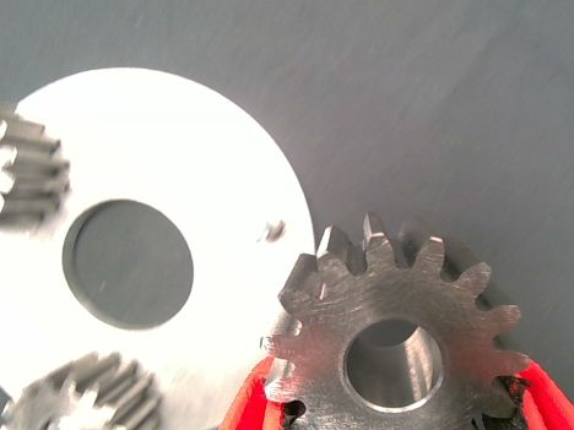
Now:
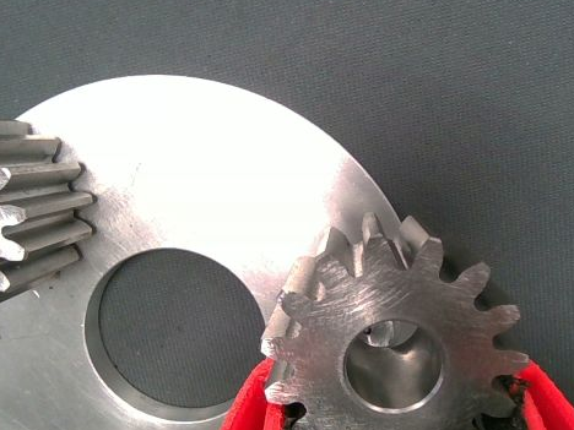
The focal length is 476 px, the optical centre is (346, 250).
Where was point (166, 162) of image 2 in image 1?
[116, 133]
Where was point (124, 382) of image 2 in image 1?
[92, 301]
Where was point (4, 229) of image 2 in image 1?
[4, 168]
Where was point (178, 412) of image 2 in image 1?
[132, 323]
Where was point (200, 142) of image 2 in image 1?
[139, 118]
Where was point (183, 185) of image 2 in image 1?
[128, 148]
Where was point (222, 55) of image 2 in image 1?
[154, 62]
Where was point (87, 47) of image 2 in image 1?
[64, 63]
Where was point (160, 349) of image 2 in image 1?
[118, 276]
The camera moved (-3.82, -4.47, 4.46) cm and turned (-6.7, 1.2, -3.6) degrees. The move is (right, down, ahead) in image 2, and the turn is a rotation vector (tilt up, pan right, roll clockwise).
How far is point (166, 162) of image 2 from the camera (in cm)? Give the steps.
Match in image 1: (116, 133)
Lens distortion: small
Without the rotation = (116, 133) rotated by (6.7, -1.2, 3.6) degrees = (104, 55)
Parallax in y = 55 - 162 = -107 px
Pixels from centre = 55 - 250 = -195 px
Depth = (focal length * move down - pixels from centre * move ahead) / parallax = (476 * (-4.47) - (-195) * 4.46) / (-107) = (-2127.72 - (-869.7)) / (-107) = -1258.02 / (-107) = 11.8 cm
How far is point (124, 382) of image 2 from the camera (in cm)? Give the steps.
Match in image 1: (92, 301)
Lens distortion: small
Without the rotation = (92, 301) rotated by (6.7, -1.2, 3.6) degrees = (79, 229)
Parallax in y = 229 - 382 = -153 px
Pixels from centre = 229 - 250 = -21 px
Depth = (focal length * move down - pixels from centre * move ahead) / parallax = (476 * (-4.47) - (-21) * 4.46) / (-153) = (-2127.72 - (-93.66)) / (-153) = -2034.06 / (-153) = 13.3 cm
